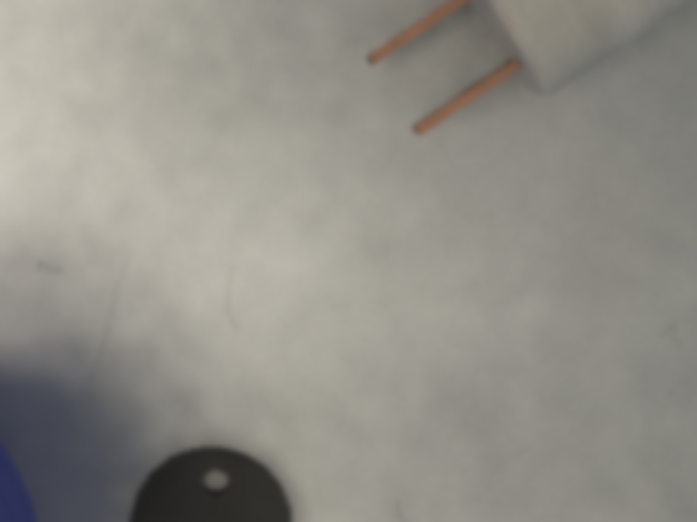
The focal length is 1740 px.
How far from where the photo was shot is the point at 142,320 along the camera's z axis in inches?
10.97

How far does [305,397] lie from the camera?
0.282 metres

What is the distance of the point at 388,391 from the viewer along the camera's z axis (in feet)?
0.927

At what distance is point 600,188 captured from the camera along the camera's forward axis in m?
0.281

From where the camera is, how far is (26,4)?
27.2cm

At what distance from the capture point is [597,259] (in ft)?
0.927

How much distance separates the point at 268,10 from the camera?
0.275 meters
